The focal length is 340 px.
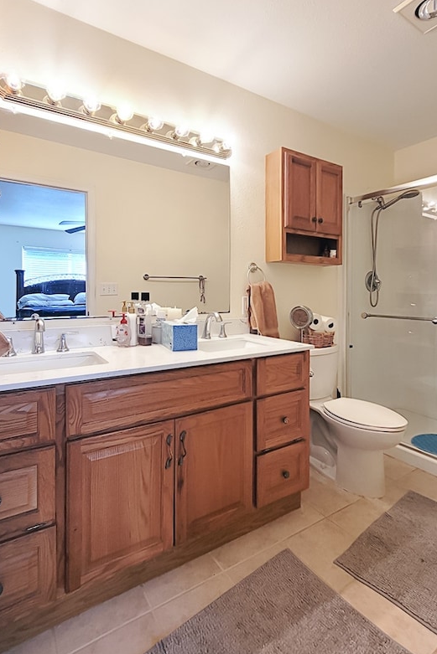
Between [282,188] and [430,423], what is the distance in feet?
6.89

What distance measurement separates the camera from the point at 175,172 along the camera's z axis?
1903 mm

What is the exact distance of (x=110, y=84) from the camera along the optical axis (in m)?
1.70

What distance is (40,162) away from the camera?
1571 mm

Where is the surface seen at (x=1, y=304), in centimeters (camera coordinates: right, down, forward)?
(-93, -10, 153)

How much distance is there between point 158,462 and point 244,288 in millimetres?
1196

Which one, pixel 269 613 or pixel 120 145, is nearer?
pixel 269 613

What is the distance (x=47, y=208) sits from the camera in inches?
62.6

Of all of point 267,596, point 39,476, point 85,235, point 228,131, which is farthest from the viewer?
point 228,131

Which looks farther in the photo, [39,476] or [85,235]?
[85,235]

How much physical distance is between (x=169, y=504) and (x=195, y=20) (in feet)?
7.10

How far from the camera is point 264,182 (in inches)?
86.3

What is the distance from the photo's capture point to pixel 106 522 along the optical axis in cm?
127

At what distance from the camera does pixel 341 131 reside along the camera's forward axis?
8.40 ft

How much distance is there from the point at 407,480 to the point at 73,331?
2.10 metres

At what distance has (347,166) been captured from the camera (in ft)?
8.59

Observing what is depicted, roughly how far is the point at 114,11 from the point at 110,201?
0.85 m

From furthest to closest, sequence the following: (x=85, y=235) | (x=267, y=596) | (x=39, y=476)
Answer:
(x=85, y=235)
(x=267, y=596)
(x=39, y=476)

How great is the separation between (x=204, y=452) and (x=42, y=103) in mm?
1699

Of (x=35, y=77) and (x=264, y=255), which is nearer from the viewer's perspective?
(x=35, y=77)

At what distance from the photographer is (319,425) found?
7.35 ft

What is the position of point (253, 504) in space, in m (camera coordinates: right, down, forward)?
(0.17, 0.82, 1.64)

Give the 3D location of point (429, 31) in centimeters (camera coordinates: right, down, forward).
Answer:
(105, -147, 156)
